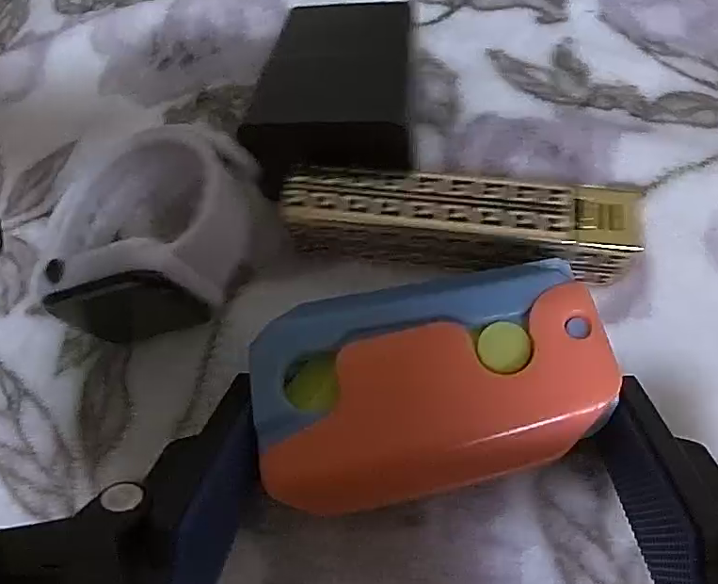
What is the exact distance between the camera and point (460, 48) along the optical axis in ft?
0.53

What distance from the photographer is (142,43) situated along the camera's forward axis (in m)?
0.18

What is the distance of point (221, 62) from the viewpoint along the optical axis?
0.17 metres

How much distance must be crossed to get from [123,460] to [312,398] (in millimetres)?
56

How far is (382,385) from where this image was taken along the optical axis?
0.10 m

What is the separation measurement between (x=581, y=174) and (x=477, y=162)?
0.088 ft

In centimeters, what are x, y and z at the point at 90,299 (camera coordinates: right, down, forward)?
(-5.7, 0.3, 11.3)

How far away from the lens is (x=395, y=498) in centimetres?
10.1

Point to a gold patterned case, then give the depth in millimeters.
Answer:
(467, 216), 118 millimeters

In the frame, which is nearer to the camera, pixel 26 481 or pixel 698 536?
pixel 698 536

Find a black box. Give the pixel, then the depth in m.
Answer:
[335, 93], 0.125 m

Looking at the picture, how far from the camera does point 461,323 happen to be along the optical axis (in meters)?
0.10

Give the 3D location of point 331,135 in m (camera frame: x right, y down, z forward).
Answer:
(-0.006, -0.034, 0.123)

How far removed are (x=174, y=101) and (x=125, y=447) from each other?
106 mm

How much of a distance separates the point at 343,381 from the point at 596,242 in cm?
5.8

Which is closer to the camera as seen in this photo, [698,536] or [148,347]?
[698,536]

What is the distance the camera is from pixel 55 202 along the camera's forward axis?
0.16 metres

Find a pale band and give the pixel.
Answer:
(147, 244)

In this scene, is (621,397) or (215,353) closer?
(621,397)

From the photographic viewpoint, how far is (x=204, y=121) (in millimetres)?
164
